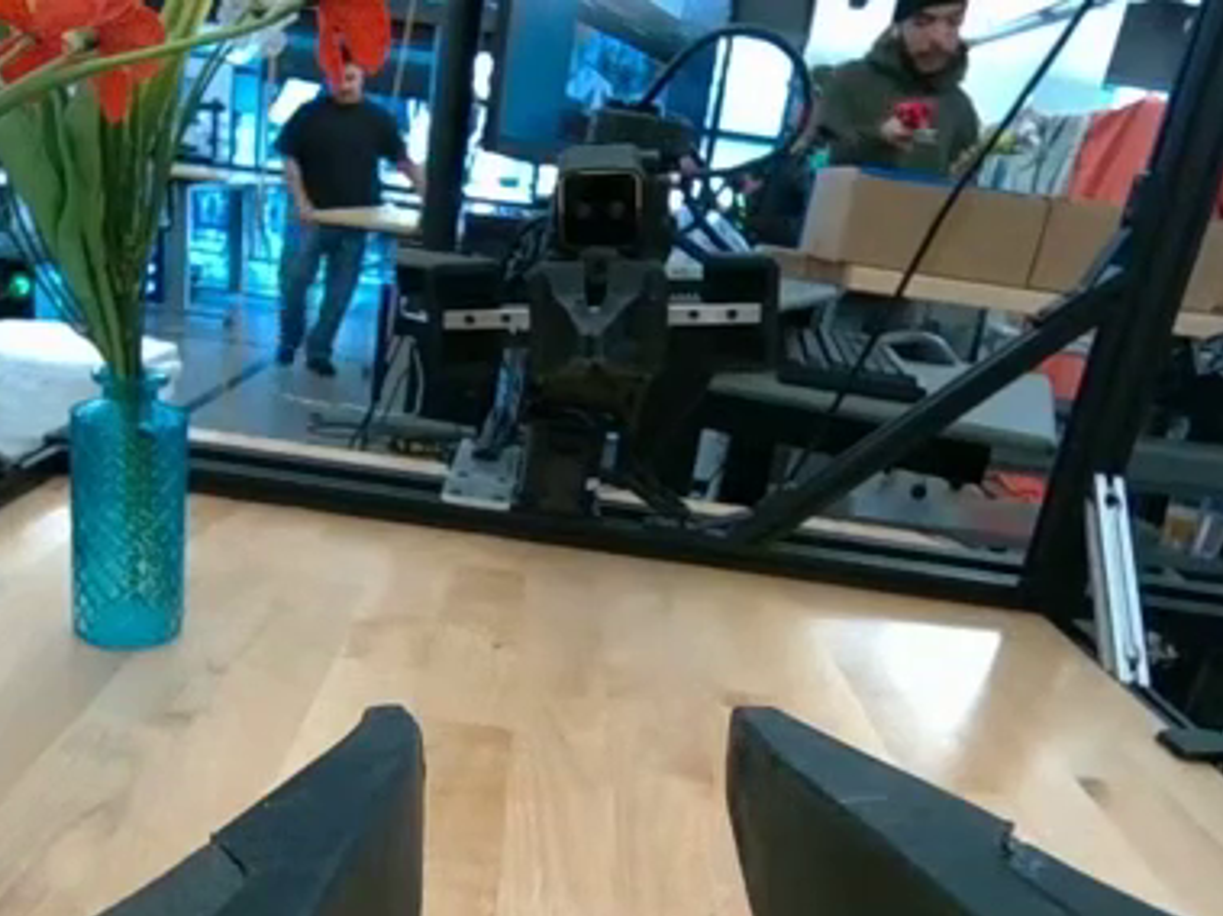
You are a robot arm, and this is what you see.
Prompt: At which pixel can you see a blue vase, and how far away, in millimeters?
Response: x=130, y=514, 500 mm

